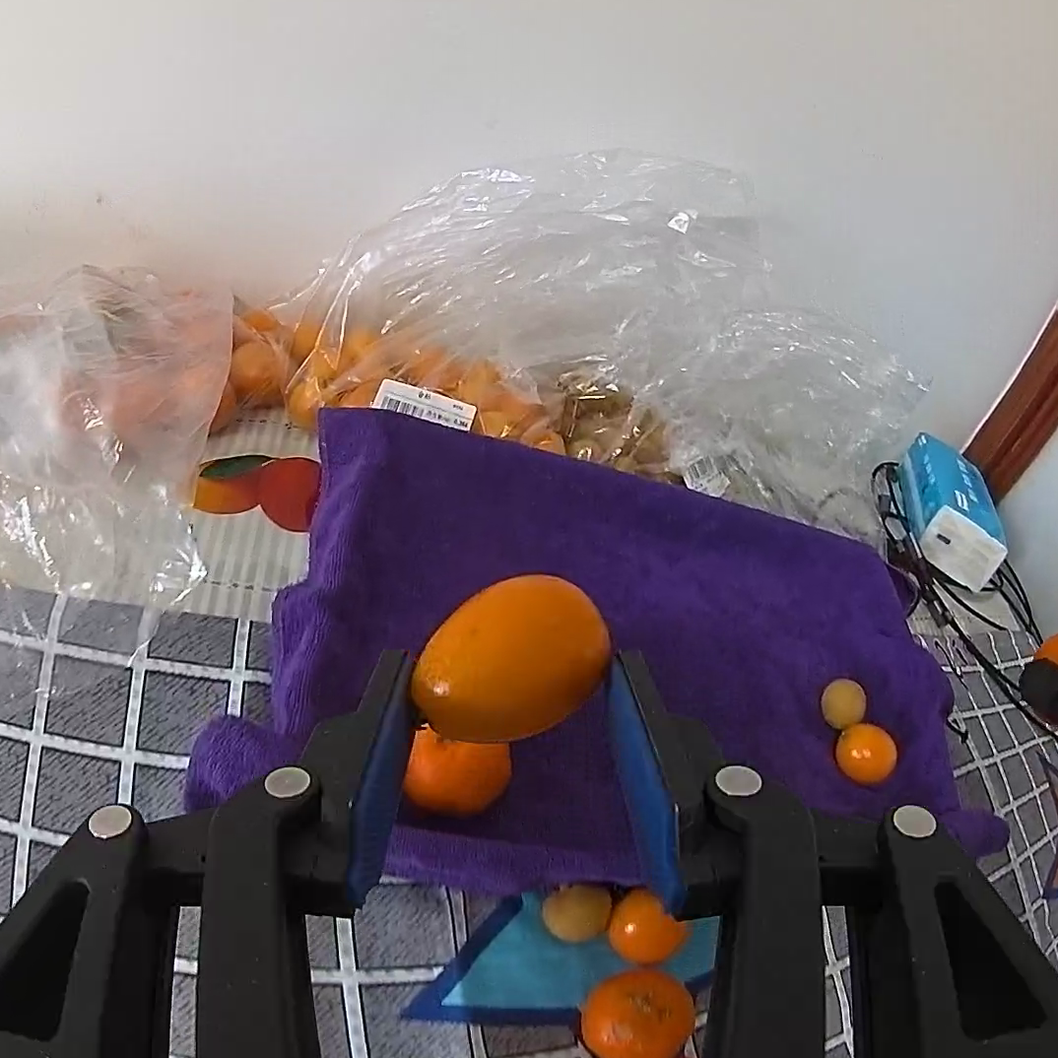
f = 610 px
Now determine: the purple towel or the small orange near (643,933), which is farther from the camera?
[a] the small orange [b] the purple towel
[b] the purple towel
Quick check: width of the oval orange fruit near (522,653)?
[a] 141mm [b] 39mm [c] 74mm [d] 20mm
[b] 39mm
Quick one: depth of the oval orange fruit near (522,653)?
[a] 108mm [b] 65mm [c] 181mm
[a] 108mm
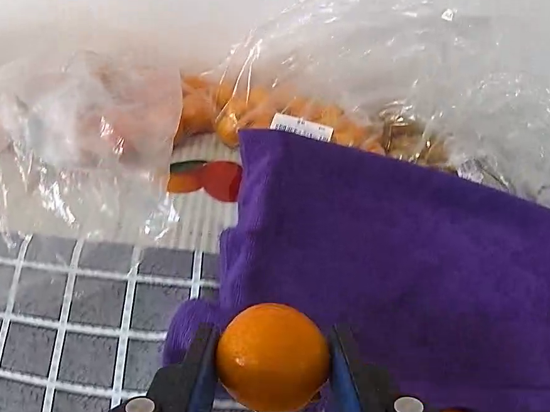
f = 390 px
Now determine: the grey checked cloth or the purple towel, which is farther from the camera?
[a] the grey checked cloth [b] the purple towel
[b] the purple towel
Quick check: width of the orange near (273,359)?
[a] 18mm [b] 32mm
[b] 32mm
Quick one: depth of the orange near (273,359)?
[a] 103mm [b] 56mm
[a] 103mm
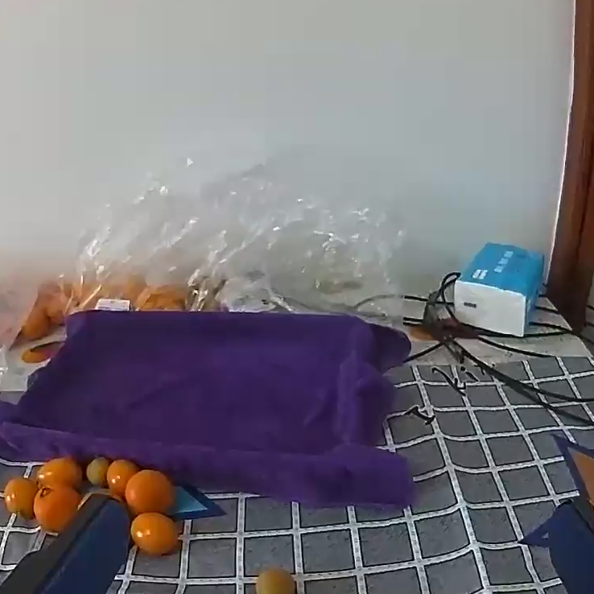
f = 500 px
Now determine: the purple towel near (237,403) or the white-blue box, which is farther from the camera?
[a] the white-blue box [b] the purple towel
[a] the white-blue box
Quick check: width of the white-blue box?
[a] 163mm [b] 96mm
[b] 96mm
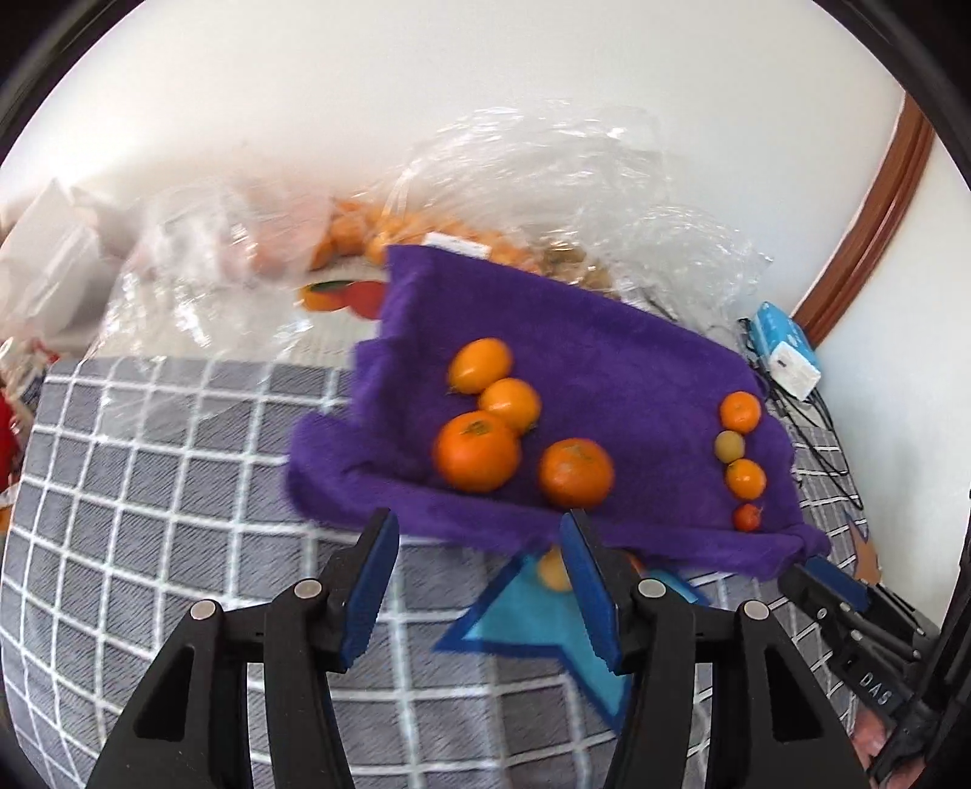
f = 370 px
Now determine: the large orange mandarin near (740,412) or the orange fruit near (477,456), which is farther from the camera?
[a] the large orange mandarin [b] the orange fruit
[a] the large orange mandarin
